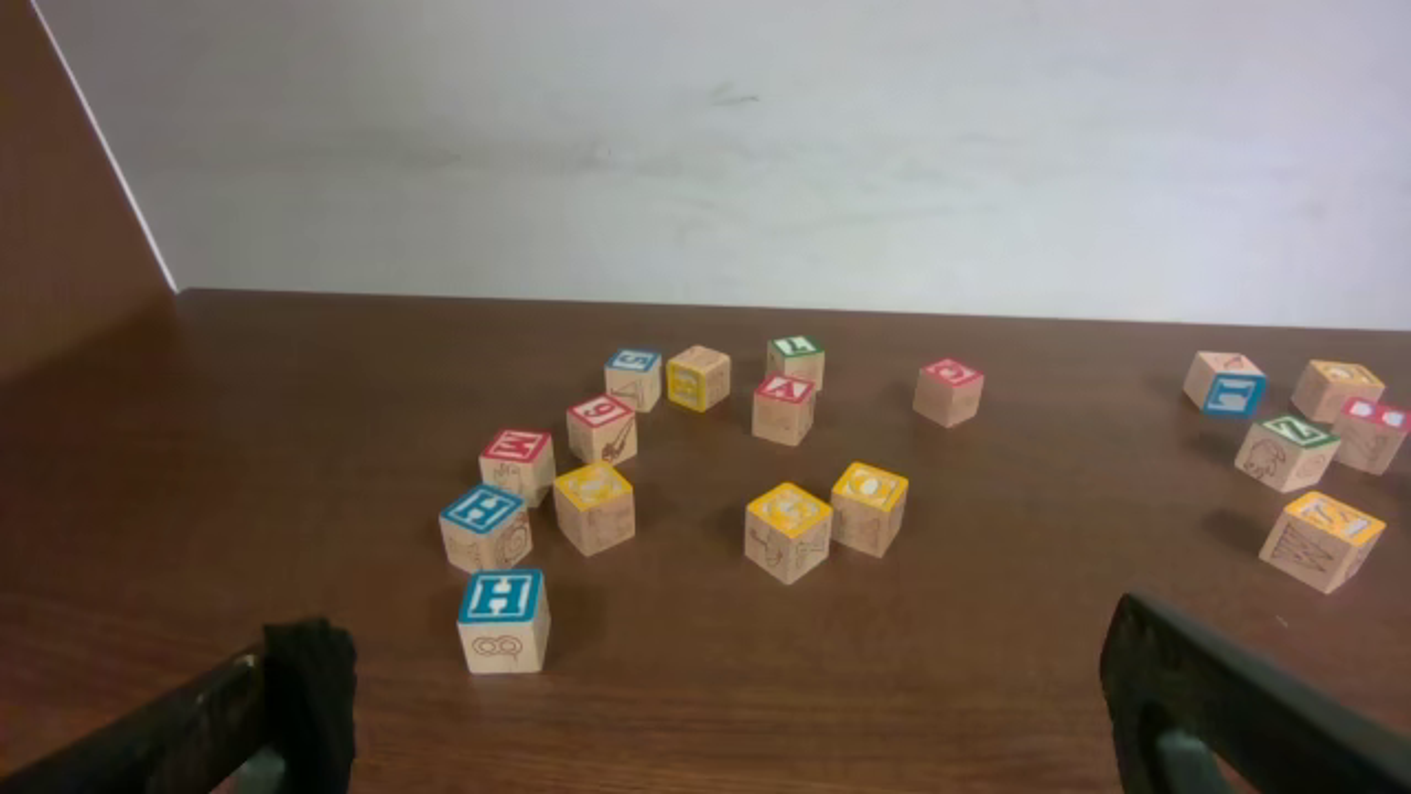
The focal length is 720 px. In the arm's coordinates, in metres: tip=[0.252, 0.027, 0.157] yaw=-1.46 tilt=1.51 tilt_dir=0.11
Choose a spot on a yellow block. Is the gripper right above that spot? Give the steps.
Yellow block: at (785, 508)
Going straight down, the gripper lands: below the image
Gap right in the image ~ 0.038 m
Gap up in the image ~ 0.206 m
Image right, in the arm's axes = (cos(yaw), sin(yaw)) = (cos(-1.46), sin(-1.46)) = (0.111, -0.994)
Image up, in the arm's axes = (-sin(yaw), cos(yaw)) = (0.994, 0.111)
Move = gap right * image right + gap up * image up = 0.038 * (0.111, -0.994) + 0.206 * (0.994, 0.111) = (0.209, -0.015) m
Target = tip + move = (0.252, 0.027) + (0.209, -0.015) = (0.461, 0.012) m
Length of the move = sqrt(0.209**2 + (-0.015)**2) = 0.210 m
Lined up (within 0.02 m)? 0.210 >= 0.02, so no
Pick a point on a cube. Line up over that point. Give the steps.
Cube: at (501, 620)
Going straight down, the gripper lands: below the image
Gap right in the image ~ -0.080 m
Gap up in the image ~ 0.136 m
Image right, in the arm's axes = (cos(yaw), sin(yaw)) = (cos(-1.46), sin(-1.46)) = (0.111, -0.994)
Image up, in the arm's axes = (-sin(yaw), cos(yaw)) = (0.994, 0.111)
Move = gap right * image right + gap up * image up = -0.080 * (0.111, -0.994) + 0.136 * (0.994, 0.111) = (0.126, 0.095) m
Target = tip + move = (0.252, 0.027) + (0.126, 0.095) = (0.378, 0.122) m
Length of the move = sqrt(0.126**2 + 0.095**2) = 0.158 m
Already lined up (within 0.02 m)? 0.158 >= 0.02, so no
